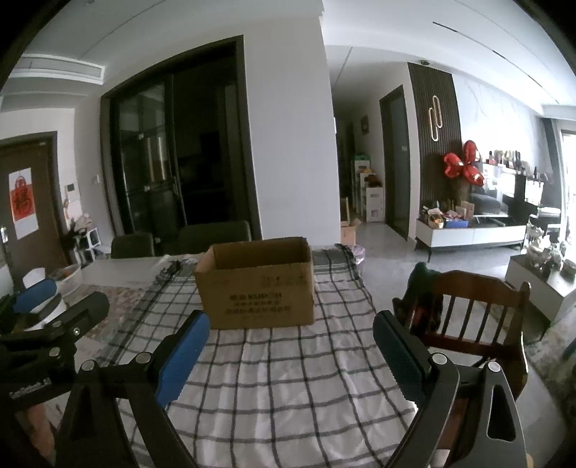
<question>How much distance separates the camera from the surface at 189,100?
(a) 1.41 m
(b) 2.51 m</question>
<answer>a</answer>
<question>How much distance separates the camera from the surface at 452,258?
(a) 5.82 m
(b) 1.22 m
(c) 3.46 m
(d) 2.05 m</question>
<answer>d</answer>
<question>How much distance separates the camera from the surface at 187,300?
(a) 0.16 m
(b) 0.57 m
(c) 0.08 m
(d) 0.30 m</question>
<answer>b</answer>
<question>How much distance separates the camera from the surface at 442,214?
(a) 3.12 m
(b) 1.23 m
(c) 1.96 m</question>
<answer>c</answer>
<question>How much distance separates the camera from the surface at 441,168?
(a) 2.04 m
(b) 1.33 m</question>
<answer>a</answer>
